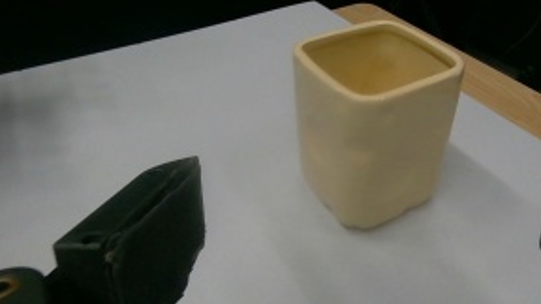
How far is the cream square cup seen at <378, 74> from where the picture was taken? ~29.7 centimeters
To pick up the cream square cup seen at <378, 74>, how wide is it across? ~9.9 centimeters
